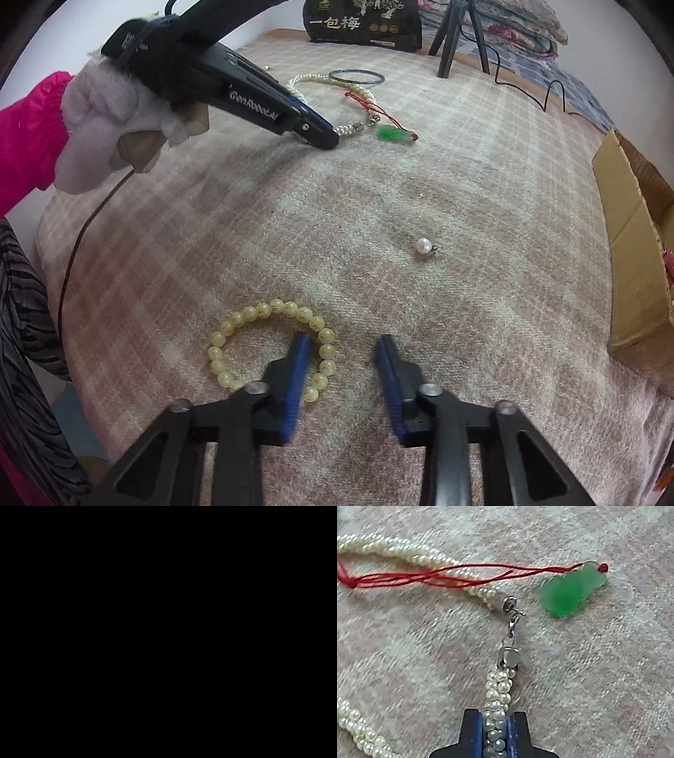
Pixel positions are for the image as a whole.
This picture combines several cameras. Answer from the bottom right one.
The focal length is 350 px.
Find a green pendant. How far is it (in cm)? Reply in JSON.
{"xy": [573, 593], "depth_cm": 14.1}
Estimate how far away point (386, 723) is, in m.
0.117
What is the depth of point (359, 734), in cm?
11.5
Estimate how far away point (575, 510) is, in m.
0.162
